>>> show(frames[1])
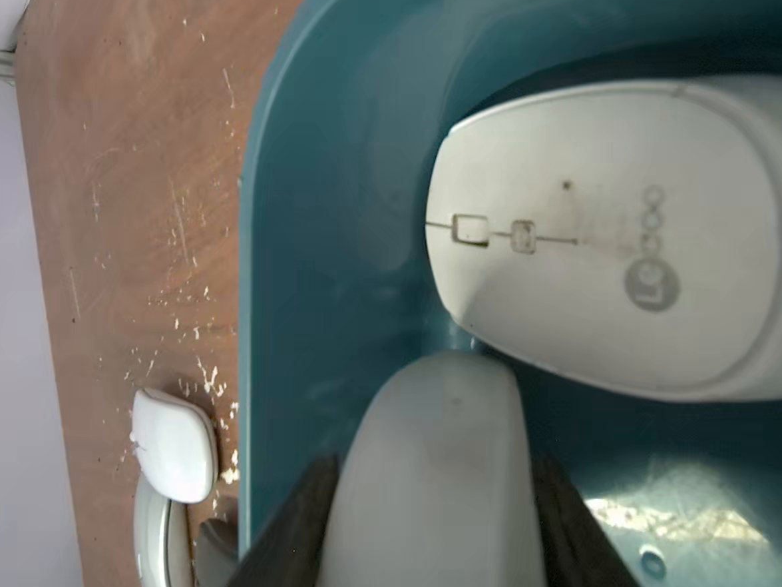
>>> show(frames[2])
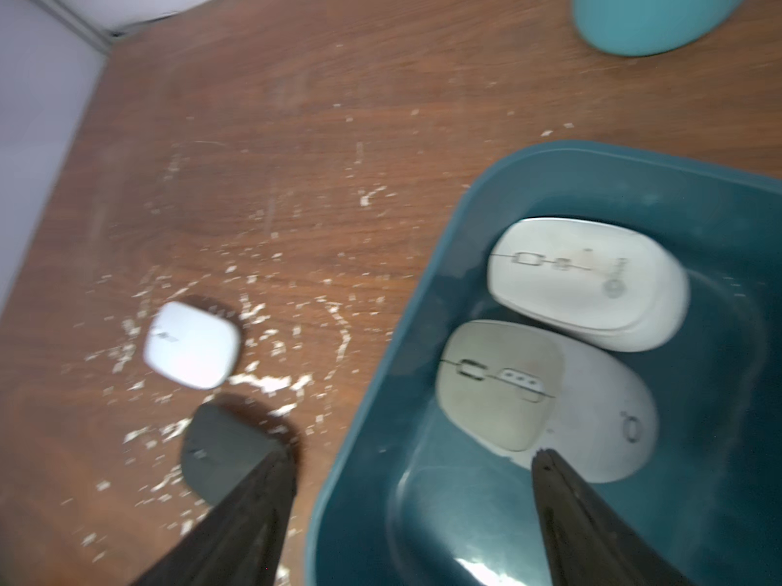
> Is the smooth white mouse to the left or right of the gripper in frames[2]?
Right.
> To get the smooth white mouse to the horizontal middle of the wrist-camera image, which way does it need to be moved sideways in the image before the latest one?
Left.
